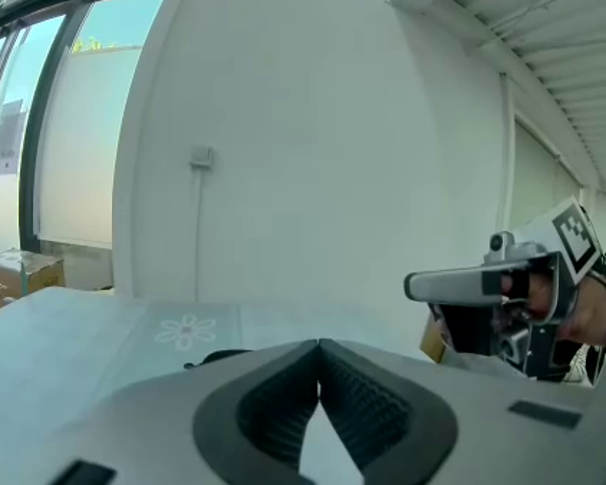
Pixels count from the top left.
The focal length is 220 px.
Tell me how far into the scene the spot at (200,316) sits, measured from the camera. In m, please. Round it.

It's about 0.58 metres away.

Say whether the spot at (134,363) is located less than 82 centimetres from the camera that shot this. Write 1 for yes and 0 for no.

1

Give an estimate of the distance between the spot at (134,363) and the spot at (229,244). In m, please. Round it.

About 0.59 metres, straight-line.

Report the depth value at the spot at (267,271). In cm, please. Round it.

I'd say 94 centimetres.

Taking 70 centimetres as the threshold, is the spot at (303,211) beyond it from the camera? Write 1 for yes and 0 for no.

1

